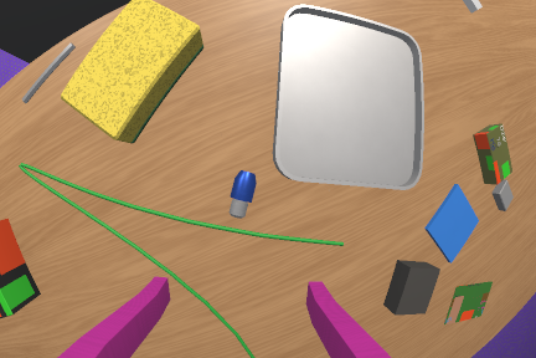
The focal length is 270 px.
**So if I just push forward from here, do I pass within 2cm of the plug? Write 1 for yes and 0 for no.**
0

**left or right to line up w/ the tile at pixel x=452, y=224?**
Hmm, right.

**If the gripper were to line up with the sponge at pixel x=133, y=68, would it shift left or right?**
Looks like left.

